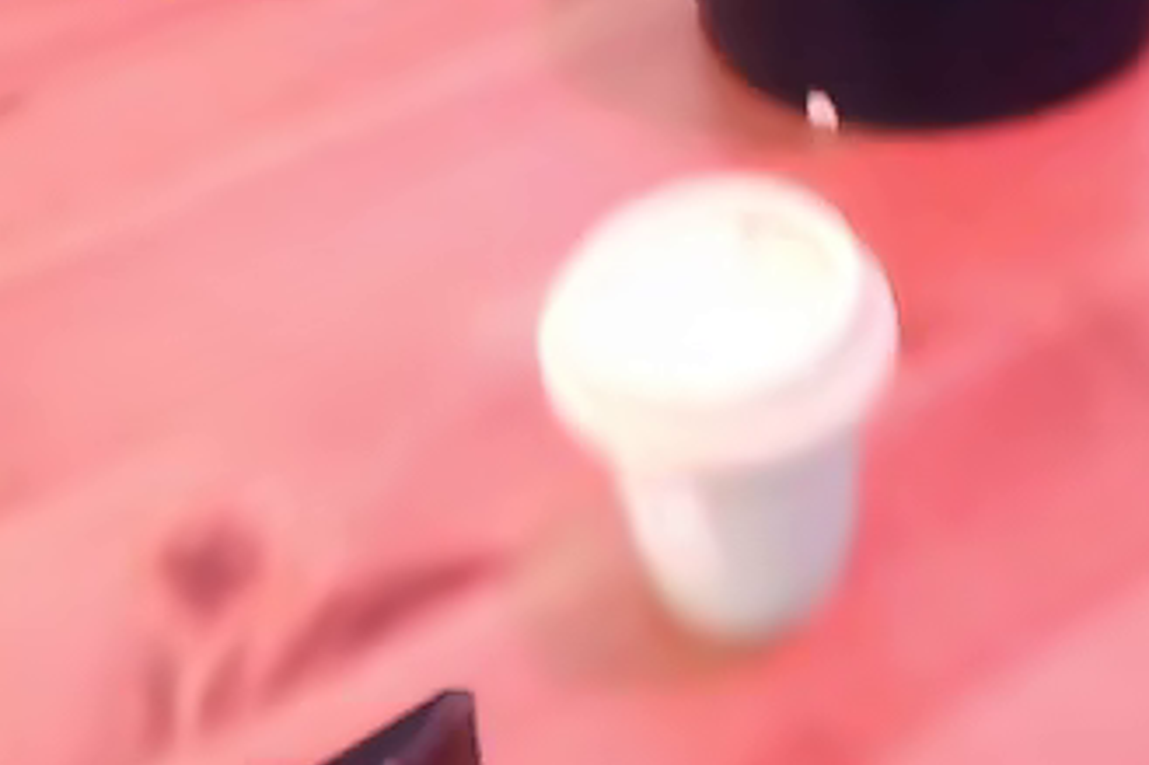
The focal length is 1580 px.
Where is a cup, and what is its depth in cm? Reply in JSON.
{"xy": [721, 323], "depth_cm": 15.8}
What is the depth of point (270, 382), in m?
0.217
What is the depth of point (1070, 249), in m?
0.227
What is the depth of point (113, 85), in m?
0.268
